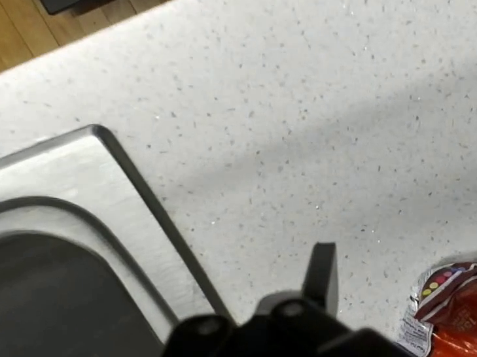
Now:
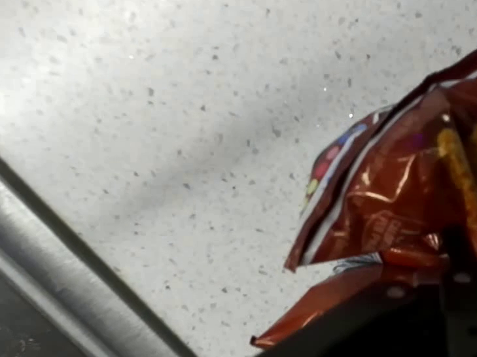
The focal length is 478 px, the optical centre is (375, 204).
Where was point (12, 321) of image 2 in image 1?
out of view
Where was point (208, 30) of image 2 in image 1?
[363, 216]
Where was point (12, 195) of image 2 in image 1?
[203, 295]
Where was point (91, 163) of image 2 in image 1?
[264, 281]
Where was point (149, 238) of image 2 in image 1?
hidden
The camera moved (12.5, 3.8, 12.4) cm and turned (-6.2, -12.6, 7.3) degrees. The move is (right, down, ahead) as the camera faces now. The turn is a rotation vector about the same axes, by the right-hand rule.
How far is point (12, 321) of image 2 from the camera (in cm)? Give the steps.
In image 1: out of view, so can't triangulate
Estimated depth: about 39.5 cm
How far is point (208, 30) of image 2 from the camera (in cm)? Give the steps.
In image 1: (363, 216)
Lens distortion: small
Without the rotation = (363, 216) rotated by (6.2, 12.6, -7.3) degrees = (468, 158)
Disparity in x = 468 - 208 = 260 px
Pixels from centre = 468 - 375 = 93 px
Depth = (focal length * move right - pixels from centre * move ahead) / disparity = (478 * 12.5 - 93 * 12.4) / 260 = (5975 - 1153.2) / 260 = 4821.8 / 260 = 18.5 cm
